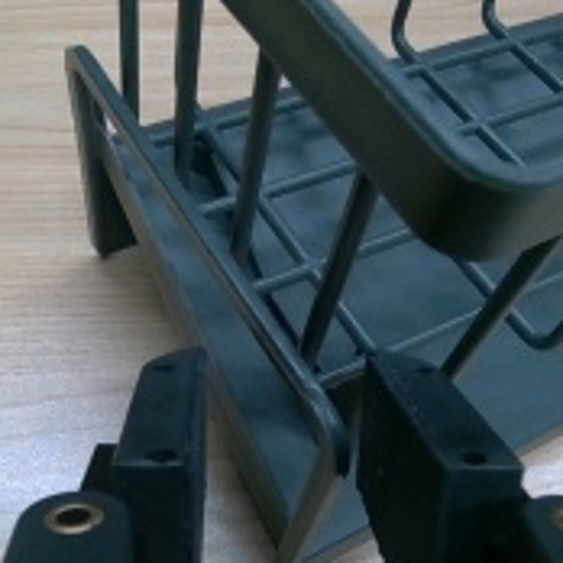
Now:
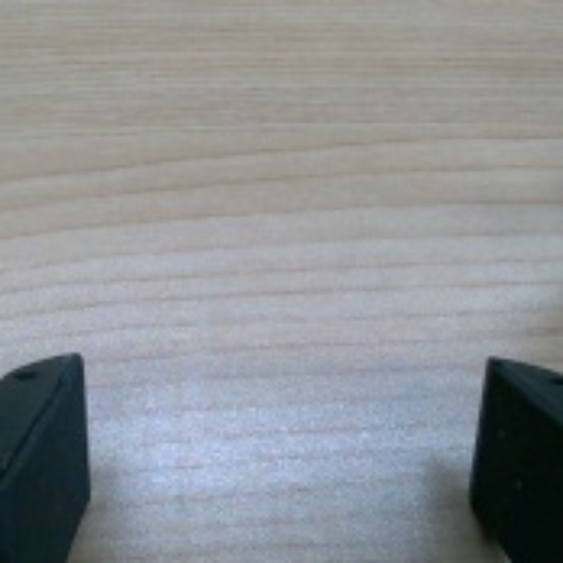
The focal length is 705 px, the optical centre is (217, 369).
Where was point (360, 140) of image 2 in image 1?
[70, 392]
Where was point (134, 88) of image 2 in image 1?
out of view
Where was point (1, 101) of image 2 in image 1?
out of view
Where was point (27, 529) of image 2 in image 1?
on the gripper
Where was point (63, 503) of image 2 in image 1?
on the gripper
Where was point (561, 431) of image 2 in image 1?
on the gripper
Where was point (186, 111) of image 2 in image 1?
out of view
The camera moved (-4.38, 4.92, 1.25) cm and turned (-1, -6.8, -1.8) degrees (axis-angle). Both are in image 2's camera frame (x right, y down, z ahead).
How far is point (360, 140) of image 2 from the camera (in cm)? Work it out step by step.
Match in image 1: (70, 392)
Lens distortion: small
With the camera's turn undone = (70, 392) rotated by (1, 6.8, 1.8) degrees = (155, 376)
Shift in y = 376 - 140 = 236 px
Pixels from centre = 376 - 369 = 7 px
Depth = (focal length * move down - pixels from centre * move ahead) / shift = (705 * 4.92 - 7 * 1.25) / 236 = (3468.6 - 8.75) / 236 = 3459.85 / 236 = 14.7 cm
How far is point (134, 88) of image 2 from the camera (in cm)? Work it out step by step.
Match in image 1: out of view, so can't triangulate
Estimated depth: about 15.4 cm
